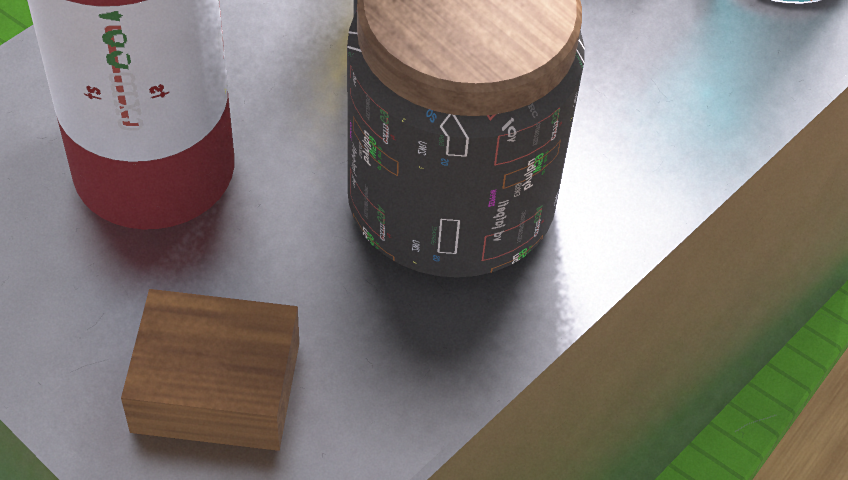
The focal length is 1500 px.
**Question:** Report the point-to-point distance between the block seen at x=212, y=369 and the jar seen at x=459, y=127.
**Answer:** Roughly 0.111 m.

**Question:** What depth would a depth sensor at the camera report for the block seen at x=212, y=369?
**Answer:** Roughly 0.482 m.

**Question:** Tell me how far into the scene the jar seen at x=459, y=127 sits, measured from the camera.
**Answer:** Roughly 0.463 m.

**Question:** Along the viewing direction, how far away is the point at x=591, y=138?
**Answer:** Roughly 0.574 m.

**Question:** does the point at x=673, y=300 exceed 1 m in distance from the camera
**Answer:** No.

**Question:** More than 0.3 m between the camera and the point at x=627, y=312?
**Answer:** Yes.

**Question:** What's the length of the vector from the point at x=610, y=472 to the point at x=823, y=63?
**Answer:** Roughly 0.222 m.

